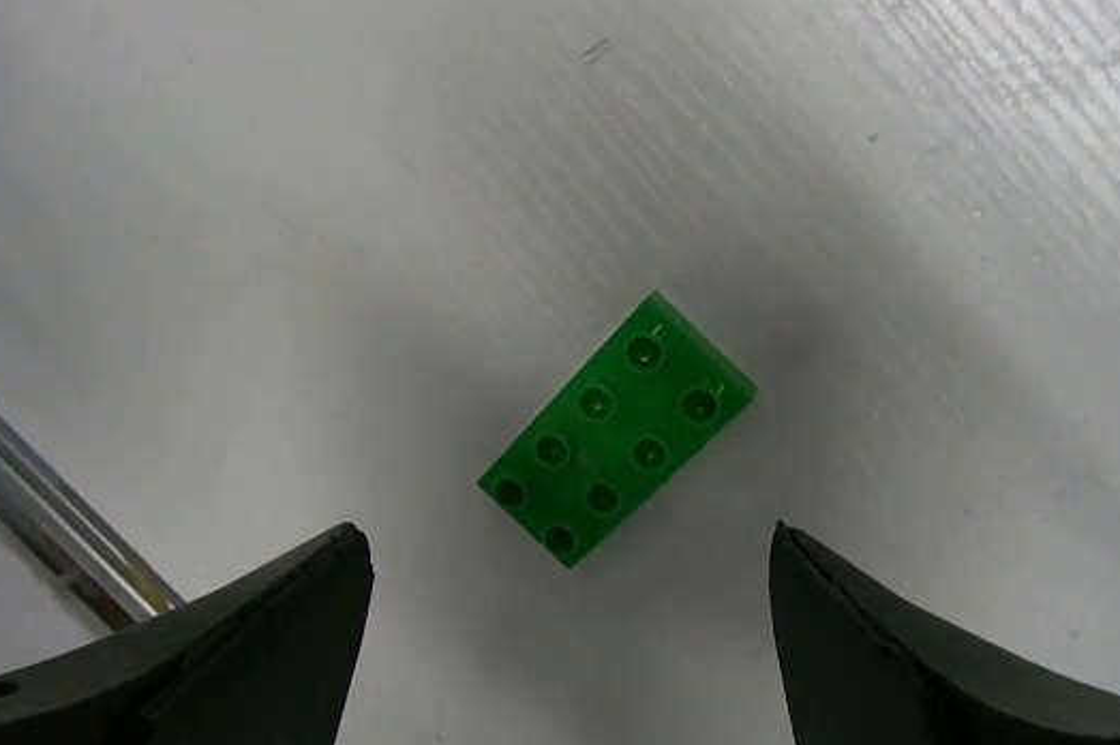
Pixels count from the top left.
Q: Could you estimate how far the dark green lego is from the camera in centimeters? No need to be exact.
A: 18 cm
Q: So how long's the dark green lego in centimeters? No need to be exact.
A: 6 cm
Q: Tell me if the dark green lego would slide into a 2 cm opening without touching the sides.
A: no
